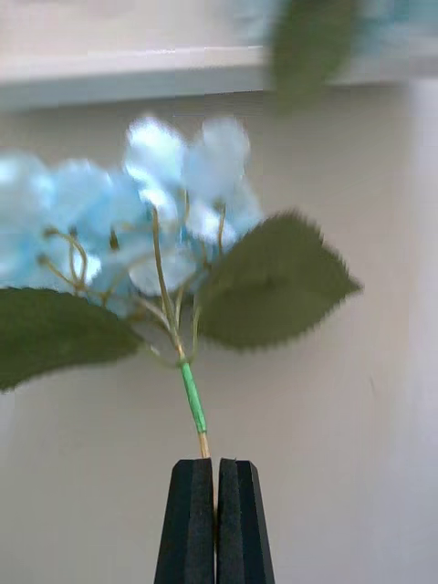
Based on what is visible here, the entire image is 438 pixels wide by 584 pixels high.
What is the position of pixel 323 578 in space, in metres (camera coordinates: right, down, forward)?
(0.075, 0.202, 0.249)

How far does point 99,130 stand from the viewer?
9.36 inches

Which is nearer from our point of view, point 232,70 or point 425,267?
point 232,70

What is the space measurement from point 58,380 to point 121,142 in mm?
162

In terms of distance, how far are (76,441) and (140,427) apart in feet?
0.14

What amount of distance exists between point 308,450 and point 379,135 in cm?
23.9

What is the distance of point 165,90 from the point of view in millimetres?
219

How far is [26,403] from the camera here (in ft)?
0.73

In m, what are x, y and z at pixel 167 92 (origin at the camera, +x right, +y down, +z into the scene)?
(-0.031, -0.124, 0.221)

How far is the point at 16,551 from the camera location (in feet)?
0.72

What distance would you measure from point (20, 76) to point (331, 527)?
0.35 metres

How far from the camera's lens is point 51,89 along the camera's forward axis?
0.20 m

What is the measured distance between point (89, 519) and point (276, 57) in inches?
12.30

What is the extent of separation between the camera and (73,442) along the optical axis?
0.746 feet

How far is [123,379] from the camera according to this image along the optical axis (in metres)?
0.23

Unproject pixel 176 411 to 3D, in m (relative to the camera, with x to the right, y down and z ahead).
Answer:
(-0.027, 0.080, 0.238)

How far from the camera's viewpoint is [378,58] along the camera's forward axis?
9.00 inches

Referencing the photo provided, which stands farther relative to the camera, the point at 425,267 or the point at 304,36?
the point at 425,267

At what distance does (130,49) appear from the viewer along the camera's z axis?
0.771ft

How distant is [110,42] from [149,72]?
0.06 metres
